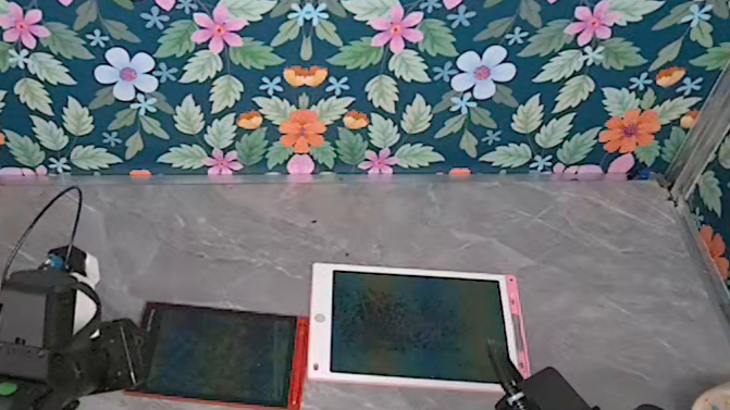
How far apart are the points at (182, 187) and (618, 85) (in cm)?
65.5
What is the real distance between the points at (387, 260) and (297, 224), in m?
0.14
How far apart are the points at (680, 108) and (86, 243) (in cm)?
89.0
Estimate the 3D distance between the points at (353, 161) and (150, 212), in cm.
32.3
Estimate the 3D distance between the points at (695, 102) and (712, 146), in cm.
7.9
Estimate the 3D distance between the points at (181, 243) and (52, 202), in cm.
48.5
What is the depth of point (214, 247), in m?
1.15
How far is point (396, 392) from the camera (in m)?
1.00
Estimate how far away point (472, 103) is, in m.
1.16
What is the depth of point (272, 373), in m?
1.01
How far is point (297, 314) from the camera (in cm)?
107.7
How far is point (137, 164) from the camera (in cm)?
123.3
